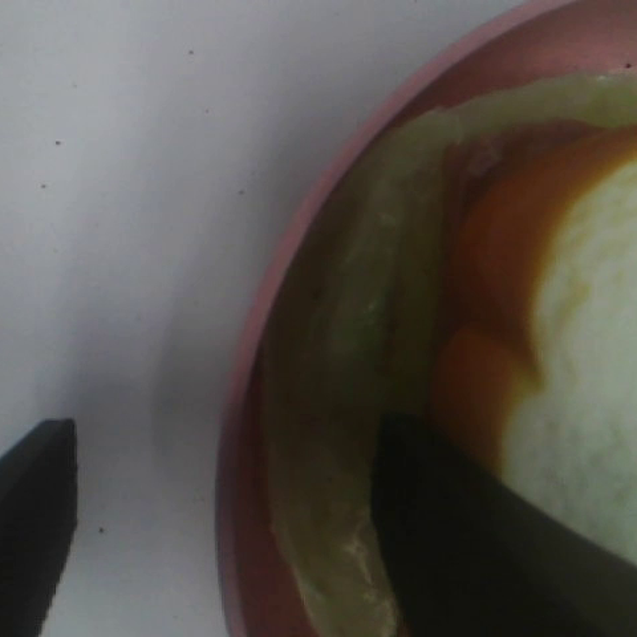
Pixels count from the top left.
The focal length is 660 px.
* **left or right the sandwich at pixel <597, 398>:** right
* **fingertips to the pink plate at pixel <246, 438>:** 1.4 cm
